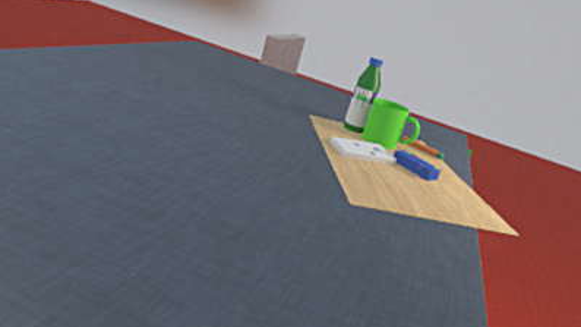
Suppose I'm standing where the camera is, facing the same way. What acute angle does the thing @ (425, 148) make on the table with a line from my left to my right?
42°.

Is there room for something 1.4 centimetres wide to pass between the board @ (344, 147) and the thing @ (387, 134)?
Yes.

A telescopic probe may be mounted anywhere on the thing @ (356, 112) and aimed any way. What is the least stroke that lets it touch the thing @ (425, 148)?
7.3 centimetres.

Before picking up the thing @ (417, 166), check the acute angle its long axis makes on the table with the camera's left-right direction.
52°.

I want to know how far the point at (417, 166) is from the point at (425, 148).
18.0 centimetres.

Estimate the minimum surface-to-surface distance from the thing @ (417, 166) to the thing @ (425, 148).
12.1 centimetres.

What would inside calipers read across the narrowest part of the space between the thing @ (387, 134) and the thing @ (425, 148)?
4.0 centimetres.

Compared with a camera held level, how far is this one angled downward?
21°.

